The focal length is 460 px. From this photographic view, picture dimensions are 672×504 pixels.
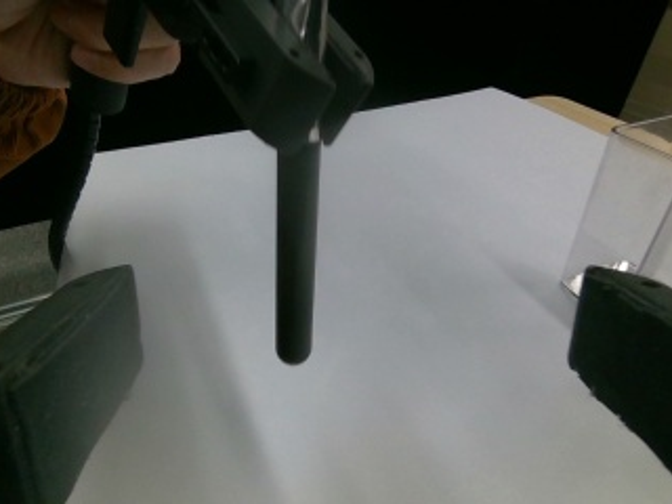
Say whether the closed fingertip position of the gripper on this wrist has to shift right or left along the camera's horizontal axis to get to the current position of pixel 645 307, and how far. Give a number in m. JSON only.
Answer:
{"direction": "right", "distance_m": 0.045}

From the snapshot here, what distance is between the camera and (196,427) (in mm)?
213

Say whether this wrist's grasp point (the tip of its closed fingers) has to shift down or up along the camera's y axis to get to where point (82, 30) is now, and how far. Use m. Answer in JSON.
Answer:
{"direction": "up", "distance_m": 0.089}

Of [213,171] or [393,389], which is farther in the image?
[213,171]

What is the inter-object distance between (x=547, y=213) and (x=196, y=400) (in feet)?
0.927

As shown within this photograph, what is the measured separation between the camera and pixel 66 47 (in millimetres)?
185

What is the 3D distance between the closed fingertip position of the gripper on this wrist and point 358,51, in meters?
0.060

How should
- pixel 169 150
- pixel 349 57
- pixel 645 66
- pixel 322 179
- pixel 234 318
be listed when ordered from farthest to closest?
pixel 645 66, pixel 169 150, pixel 322 179, pixel 234 318, pixel 349 57

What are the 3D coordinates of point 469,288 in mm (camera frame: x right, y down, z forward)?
(83, 23, 288)

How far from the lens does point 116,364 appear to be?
75 millimetres

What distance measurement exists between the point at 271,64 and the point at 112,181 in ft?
1.212

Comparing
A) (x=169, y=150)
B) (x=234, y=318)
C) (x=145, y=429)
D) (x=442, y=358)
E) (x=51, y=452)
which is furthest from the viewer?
(x=169, y=150)

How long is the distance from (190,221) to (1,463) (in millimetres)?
319

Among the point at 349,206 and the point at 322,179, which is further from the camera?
the point at 322,179

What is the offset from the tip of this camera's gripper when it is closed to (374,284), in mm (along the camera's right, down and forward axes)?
(21, 15, 180)

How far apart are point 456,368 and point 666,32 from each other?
5.227 feet

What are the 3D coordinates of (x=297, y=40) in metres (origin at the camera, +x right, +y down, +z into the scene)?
(-0.009, -0.049, 0.105)

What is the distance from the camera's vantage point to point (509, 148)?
44.5cm

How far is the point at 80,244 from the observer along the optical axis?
334 mm

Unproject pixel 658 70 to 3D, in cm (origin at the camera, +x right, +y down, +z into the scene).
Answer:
(96.9, -54.8, 140.9)

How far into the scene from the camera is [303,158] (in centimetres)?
11.5

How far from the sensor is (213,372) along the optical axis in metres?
0.239

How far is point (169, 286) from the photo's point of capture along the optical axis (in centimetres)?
29.5

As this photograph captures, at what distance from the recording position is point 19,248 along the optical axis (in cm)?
144.2

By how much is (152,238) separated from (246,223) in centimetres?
7.2

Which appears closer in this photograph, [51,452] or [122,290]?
[51,452]

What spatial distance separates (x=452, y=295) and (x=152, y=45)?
0.210 m
